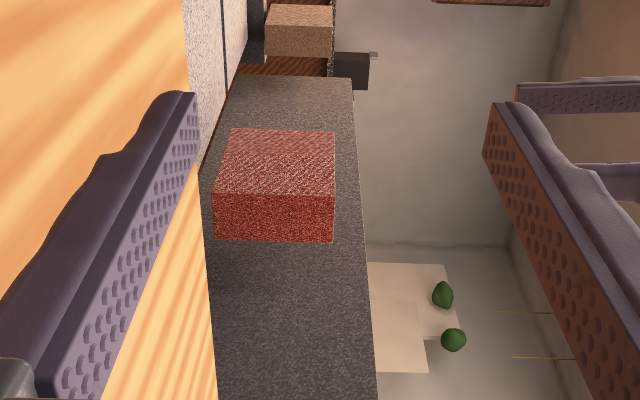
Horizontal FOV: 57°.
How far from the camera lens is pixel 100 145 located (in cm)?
36.2

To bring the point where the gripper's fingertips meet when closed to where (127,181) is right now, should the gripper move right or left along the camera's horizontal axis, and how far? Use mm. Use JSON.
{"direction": "left", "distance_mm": 46}

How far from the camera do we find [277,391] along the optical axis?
4.369 feet

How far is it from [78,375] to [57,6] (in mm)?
262

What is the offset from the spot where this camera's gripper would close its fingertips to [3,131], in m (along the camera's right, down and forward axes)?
(-0.141, -0.007, 0.083)

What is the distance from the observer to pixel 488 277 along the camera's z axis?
523.3 cm

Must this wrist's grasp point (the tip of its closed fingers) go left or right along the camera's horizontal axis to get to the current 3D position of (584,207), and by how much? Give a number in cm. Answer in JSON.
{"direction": "right", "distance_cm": 4.6}

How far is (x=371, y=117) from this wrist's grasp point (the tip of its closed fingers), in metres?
4.791

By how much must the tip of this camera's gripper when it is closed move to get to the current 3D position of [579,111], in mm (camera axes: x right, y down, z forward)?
(145, -30, 177)

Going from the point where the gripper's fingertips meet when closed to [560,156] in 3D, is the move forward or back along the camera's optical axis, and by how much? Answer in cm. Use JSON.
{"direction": "back", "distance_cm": 3.1}

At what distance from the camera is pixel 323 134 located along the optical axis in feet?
5.567

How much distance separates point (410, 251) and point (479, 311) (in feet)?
3.011

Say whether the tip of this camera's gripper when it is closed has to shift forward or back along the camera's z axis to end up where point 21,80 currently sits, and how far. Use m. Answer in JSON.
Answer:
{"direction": "forward", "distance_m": 0.097}

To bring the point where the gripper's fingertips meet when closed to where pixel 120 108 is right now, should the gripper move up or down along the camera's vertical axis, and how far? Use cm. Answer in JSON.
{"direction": "up", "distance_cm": 4.0}

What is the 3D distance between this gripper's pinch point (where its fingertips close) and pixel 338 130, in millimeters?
2323

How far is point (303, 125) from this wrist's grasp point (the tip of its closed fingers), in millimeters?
2356

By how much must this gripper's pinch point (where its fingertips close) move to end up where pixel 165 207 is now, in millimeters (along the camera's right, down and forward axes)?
(-41, 23, -36)

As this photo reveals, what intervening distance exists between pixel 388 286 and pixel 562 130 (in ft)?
5.815

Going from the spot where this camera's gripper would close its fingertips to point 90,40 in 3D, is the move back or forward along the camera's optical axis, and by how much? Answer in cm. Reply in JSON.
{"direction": "forward", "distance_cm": 17.4}

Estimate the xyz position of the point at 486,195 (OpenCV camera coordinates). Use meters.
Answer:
(1.498, -0.040, 5.291)
